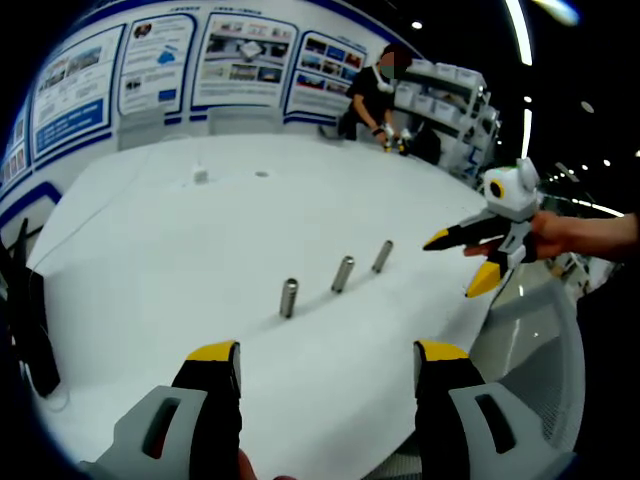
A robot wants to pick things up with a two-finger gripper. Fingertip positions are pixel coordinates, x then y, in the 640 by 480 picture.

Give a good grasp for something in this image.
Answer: [[331, 267], [352, 287]]

